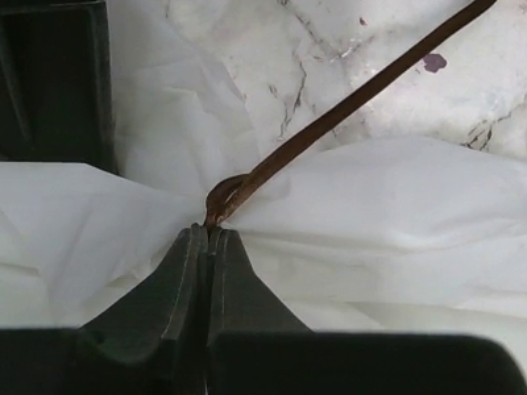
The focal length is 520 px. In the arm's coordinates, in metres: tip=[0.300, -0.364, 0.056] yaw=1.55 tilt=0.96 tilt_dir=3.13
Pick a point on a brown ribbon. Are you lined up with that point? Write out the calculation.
Brown ribbon: pixel (232, 191)
Spot straight below the gripper: (216, 238)
Error right in the image ≈ 0.006 m
Error up in the image ≈ 0.016 m
Image right, in the arm's axes = (cos(yaw), sin(yaw)) = (cos(1.55), sin(1.55)) = (0.021, 1.000)
Image up, in the arm's axes = (-sin(yaw), cos(yaw)) = (-1.000, 0.021)
Move = error right × image right + error up × image up = 0.006 × (0.021, 1.000) + 0.016 × (-1.000, 0.021) = (-0.016, 0.006) m
Target = tip + move = (0.300, -0.364) + (-0.016, 0.006) = (0.284, -0.358) m
Distance to move = √((-0.016)² + 0.006²) = 0.017 m
Lined up (within 0.02 m)? 0.017 < 0.02, so yes
